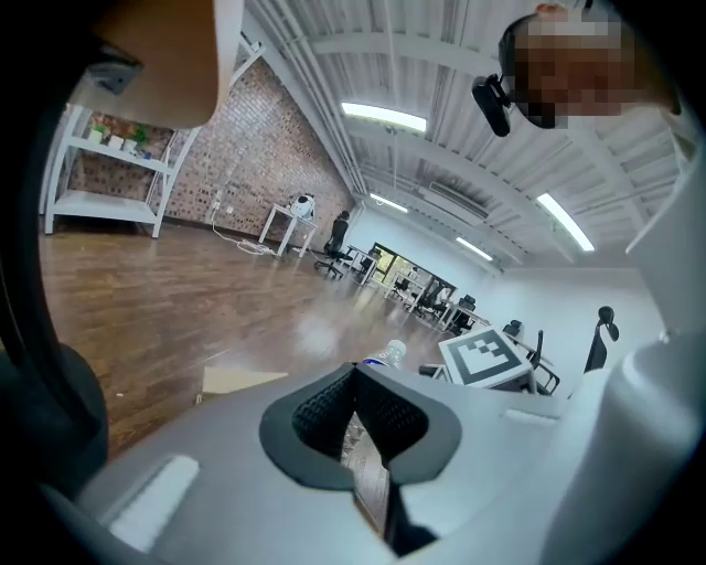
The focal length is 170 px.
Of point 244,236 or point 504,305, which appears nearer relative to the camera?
point 244,236

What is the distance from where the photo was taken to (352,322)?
5.478 feet

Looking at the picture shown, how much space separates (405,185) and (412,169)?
543 millimetres

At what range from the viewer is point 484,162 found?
6.335 ft

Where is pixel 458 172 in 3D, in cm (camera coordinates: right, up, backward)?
(178.9, 182.2, -219.0)

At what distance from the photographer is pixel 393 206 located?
491.5 cm

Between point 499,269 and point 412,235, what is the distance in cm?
303.8

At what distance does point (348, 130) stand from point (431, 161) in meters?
1.720

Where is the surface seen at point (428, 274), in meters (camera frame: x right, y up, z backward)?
(2.403, 0.222, -4.877)

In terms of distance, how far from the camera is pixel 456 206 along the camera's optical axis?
3.131 m

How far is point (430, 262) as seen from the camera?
485.0 centimetres

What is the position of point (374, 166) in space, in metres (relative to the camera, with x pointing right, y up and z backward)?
(0.621, 3.109, -3.908)

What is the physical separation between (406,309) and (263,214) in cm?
387.7

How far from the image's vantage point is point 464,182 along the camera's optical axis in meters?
2.697

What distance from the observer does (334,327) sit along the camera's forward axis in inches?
55.02

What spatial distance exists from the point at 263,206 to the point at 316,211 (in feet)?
5.917

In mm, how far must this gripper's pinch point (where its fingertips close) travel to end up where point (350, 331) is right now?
1410

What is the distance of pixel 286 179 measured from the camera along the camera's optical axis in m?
2.732

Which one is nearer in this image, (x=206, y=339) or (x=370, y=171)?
(x=206, y=339)

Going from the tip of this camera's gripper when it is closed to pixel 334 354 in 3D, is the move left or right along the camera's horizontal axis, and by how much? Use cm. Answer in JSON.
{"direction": "left", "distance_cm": 11.7}

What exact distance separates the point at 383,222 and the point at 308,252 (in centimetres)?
252.2

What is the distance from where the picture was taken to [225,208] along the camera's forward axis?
6.509ft

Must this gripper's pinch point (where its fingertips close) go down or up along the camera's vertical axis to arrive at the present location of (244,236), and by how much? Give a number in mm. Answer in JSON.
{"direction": "up", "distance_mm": 846}

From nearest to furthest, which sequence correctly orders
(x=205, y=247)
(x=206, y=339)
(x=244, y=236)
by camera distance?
(x=206, y=339) < (x=205, y=247) < (x=244, y=236)

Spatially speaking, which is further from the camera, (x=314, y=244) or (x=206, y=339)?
(x=314, y=244)

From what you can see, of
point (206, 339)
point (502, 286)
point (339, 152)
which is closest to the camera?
point (206, 339)

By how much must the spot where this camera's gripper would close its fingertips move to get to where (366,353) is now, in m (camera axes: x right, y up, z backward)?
(0.112, -0.513, -1.118)
